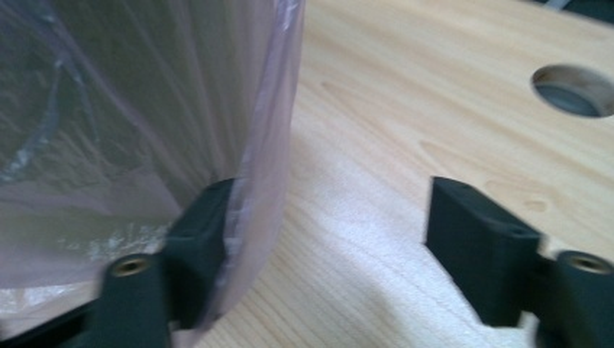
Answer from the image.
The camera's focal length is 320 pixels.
Q: Tell me how far into the scene pixel [545, 326] sits, measured from the camera.
A: 6.3cm.
Q: How far off is pixel [545, 261] from whoever took this picture?
A: Its depth is about 6.7cm.
Q: Looking at this photo, what's the depth of pixel [223, 329]?
A: Depth: 12.8cm.
Q: Along the viewing direction, how far away is pixel [540, 84]?
A: Approximately 21.0cm.
Q: distance camera pixel [112, 305]
A: Its depth is about 5.2cm.
